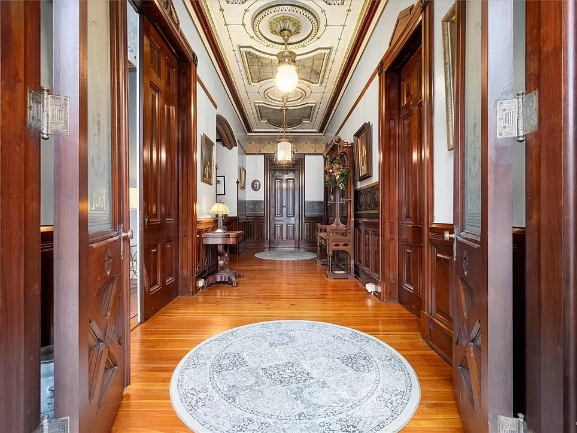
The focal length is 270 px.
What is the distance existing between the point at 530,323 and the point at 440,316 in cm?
134

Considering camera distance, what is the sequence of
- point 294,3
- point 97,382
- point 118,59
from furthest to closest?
1. point 294,3
2. point 118,59
3. point 97,382

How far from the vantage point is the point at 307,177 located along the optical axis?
347 inches

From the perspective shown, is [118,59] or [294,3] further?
[294,3]

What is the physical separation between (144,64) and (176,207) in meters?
1.61

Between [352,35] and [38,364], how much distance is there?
4771 mm

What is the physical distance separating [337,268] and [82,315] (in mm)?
4692

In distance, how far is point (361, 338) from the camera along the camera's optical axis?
230 centimetres

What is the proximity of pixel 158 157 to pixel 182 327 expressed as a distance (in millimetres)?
1842

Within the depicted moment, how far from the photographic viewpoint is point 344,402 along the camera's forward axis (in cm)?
149

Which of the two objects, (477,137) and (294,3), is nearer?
(477,137)

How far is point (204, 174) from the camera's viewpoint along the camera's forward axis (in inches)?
166

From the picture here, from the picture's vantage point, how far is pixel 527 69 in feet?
3.01

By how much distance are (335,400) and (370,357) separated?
58cm

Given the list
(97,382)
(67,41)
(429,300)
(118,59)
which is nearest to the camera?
(67,41)

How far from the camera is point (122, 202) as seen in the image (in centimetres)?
156

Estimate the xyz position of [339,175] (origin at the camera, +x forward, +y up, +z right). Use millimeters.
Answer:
(4846, 733, 913)

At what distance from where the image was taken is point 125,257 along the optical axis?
1631 mm

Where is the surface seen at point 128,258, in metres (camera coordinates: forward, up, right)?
(1.65, -0.25, -0.97)

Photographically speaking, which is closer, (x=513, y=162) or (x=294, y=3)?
(x=513, y=162)

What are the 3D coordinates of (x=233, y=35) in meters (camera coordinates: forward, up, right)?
(4.04, 2.68, -0.81)

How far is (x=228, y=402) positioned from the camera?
1.49m

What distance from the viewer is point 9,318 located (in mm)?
785
